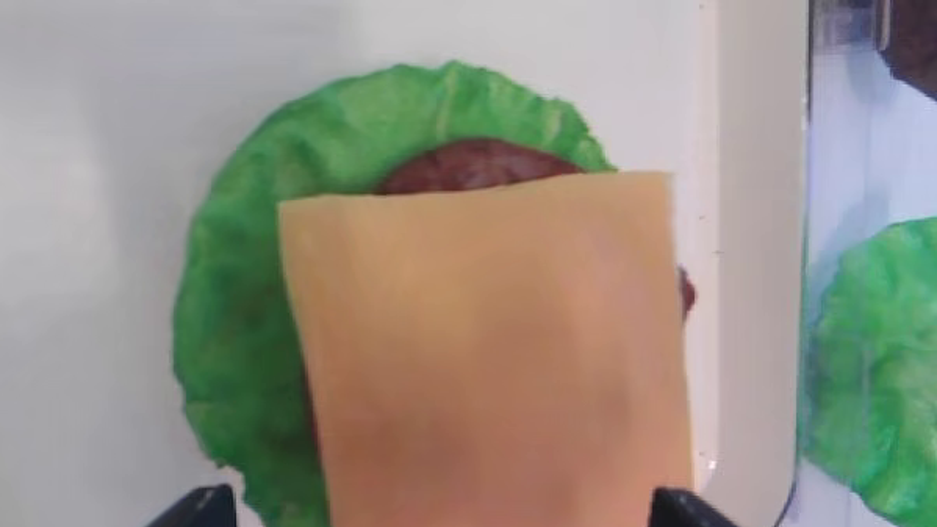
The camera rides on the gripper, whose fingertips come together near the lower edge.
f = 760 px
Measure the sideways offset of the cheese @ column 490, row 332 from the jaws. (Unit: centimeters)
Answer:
right by 1.0
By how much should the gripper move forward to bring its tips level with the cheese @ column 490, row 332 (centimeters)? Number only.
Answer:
4.5
